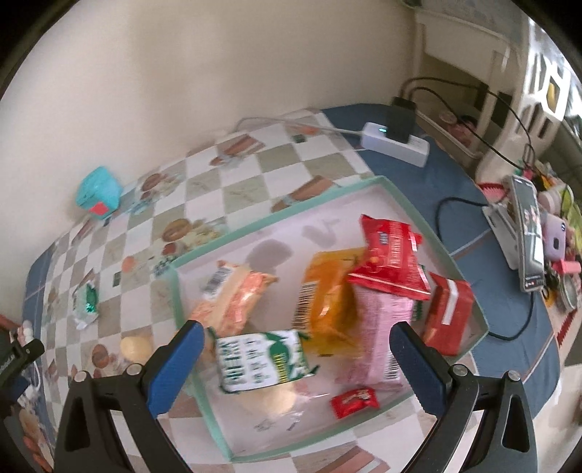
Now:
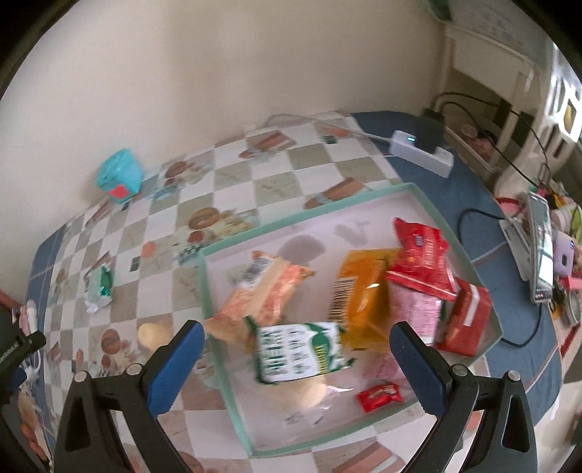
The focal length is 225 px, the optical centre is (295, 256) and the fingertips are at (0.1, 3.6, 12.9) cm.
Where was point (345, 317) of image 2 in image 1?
[307, 324]
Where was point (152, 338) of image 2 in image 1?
[134, 350]
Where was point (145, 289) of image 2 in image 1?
[127, 303]
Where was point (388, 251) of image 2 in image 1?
[355, 251]
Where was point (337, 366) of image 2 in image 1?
[298, 374]
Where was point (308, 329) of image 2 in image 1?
[265, 338]
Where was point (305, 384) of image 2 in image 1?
[270, 392]
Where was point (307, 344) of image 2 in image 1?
[264, 353]
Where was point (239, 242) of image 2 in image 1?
[207, 252]
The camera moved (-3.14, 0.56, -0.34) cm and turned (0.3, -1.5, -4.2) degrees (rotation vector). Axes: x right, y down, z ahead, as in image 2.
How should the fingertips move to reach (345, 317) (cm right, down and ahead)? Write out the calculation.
In image 1: (307, 324)
Lens distortion: small
Corrected for the turn = (307, 324) rotated by (-0.3, 1.5, 4.2) degrees = (308, 326)
Shift in x = 308 - 345 = -37 px
Pixels from centre = 308 - 295 = 13 px
Depth = (focal length * move right - pixels from centre * move ahead) / shift = (225 * (-3.14) - 13 * (-0.34)) / (-37) = (-706.5 - (-4.42)) / (-37) = -702.08 / (-37) = 19.0 cm
Right of the camera ≈ 4.5 cm
Down from the camera ≈ 5.4 cm
Offset = (right, down, depth) - fingertips = (4.5, 5.4, 19.0) - (0.1, 3.6, 12.9) = (4.4, 1.8, 6.1) cm
Between the fingers? no
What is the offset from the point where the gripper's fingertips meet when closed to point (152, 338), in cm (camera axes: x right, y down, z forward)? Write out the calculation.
In image 1: (134, 350)
Lens distortion: too large to triangulate
Depth ≈ 20.4 cm
Right of the camera ≈ -16.1 cm
Down from the camera ≈ 9.3 cm
Offset = (right, down, depth) - fingertips = (-16.1, 9.3, 20.4) - (0.1, 3.6, 12.9) = (-16.2, 5.7, 7.5) cm
Between the fingers? no
